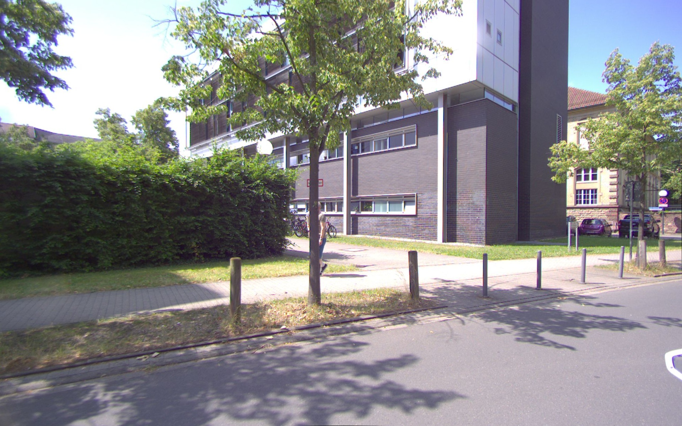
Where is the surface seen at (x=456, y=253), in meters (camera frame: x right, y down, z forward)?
(4.04, 1.29, 12.49)

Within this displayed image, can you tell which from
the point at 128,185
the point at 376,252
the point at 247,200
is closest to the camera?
the point at 128,185

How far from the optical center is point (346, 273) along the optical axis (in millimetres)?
8257

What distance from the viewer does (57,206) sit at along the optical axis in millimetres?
7951

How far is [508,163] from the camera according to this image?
19.5 metres

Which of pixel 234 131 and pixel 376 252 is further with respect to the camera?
pixel 376 252

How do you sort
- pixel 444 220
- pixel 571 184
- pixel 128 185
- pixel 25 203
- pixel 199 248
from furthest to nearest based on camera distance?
pixel 571 184 → pixel 444 220 → pixel 199 248 → pixel 128 185 → pixel 25 203

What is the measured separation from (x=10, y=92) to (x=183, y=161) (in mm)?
5552

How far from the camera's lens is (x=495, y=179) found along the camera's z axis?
1822 cm

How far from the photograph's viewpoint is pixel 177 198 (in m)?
11.3

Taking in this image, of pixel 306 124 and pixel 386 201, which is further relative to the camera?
pixel 386 201

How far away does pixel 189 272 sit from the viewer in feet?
25.9

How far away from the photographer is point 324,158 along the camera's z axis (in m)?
25.9

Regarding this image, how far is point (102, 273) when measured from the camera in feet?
25.2

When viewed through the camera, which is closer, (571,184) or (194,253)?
(194,253)

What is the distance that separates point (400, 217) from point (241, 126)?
53.8ft

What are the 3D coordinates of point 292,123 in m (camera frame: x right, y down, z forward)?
(-0.88, -1.53, 6.00)

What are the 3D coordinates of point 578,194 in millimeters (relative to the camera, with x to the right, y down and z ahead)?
(28622, -2529, 42601)

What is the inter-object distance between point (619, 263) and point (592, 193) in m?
31.9

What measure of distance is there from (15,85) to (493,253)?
12672mm

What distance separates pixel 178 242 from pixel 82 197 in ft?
8.93

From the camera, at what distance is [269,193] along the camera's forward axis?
11.1 metres

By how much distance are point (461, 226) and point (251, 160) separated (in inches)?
443
